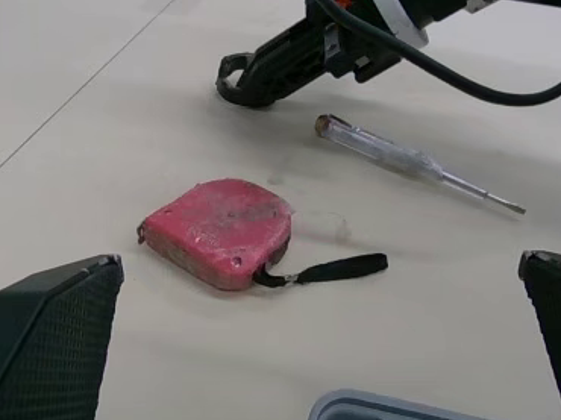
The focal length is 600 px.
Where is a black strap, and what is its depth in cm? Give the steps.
Pixel: (361, 266)
Opposite edges: (255, 281), (387, 262)
Apparent size = sqrt((387 - 255)^2 + (281 - 262)^2) = 133 px
Actual size: about 6.4 cm
Depth = focal length * actual size / apparent size = 600 * 6.4 / 133 = 28.9 cm
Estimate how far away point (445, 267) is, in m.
0.293
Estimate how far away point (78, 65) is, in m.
0.434
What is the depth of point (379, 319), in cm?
26.6
